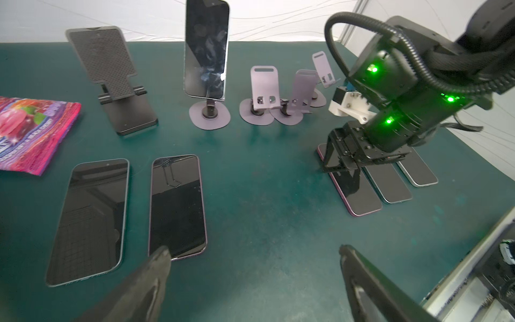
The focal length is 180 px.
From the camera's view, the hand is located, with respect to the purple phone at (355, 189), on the left.
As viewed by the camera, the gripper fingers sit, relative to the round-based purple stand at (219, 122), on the right.
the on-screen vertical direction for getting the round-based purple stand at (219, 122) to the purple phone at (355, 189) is down
